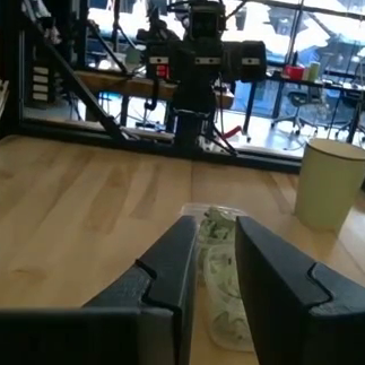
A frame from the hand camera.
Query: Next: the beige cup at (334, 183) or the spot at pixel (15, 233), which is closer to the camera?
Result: the spot at pixel (15, 233)
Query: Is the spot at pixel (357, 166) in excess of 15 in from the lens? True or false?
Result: true
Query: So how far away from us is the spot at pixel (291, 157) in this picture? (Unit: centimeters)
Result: ~81.9 cm
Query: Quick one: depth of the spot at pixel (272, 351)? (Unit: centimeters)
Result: ~7.9 cm
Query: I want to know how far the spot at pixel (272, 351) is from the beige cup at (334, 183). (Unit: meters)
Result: ~0.479 m
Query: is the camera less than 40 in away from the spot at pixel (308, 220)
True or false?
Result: true
